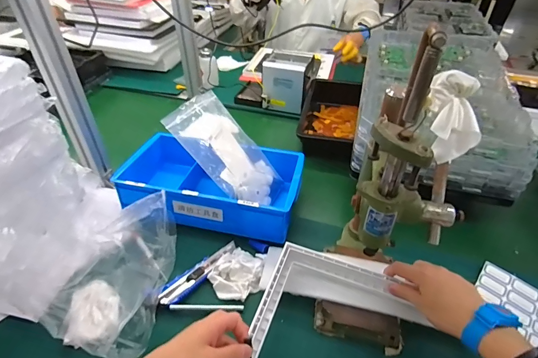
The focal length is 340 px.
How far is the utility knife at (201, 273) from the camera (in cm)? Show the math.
Edge pixels: (158, 302), (235, 247)
Physical span across the line of sight ≈ 16.5 cm
Span in pixels = √((235 - 158)² + (302 - 247)²) = 95 px
Distance from the camera = focal length · physical span / span in pixels = 340 · 16.5 / 95 = 59.1 cm
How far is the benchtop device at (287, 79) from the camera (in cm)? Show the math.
Edge pixels: (290, 51), (290, 114)
Physical span across the line of sight ≈ 19.0 cm
Span in pixels = 114 - 51 = 63 px
Distance from the camera = focal length · physical span / span in pixels = 340 · 19.0 / 63 = 102.5 cm
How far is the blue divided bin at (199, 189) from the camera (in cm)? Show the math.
Edge pixels: (120, 167), (295, 202)
Physical span across the line of sight ≈ 37.8 cm
Span in pixels = √((295 - 120)² + (202 - 167)²) = 178 px
Distance from the camera = focal length · physical span / span in pixels = 340 · 37.8 / 178 = 72.2 cm
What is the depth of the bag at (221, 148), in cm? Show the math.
Edge pixels: (183, 103), (269, 205)
Physical span across the line of sight ≈ 27.8 cm
Span in pixels = √((269 - 183)² + (205 - 103)²) = 133 px
Distance from the camera = focal length · physical span / span in pixels = 340 · 27.8 / 133 = 71.1 cm
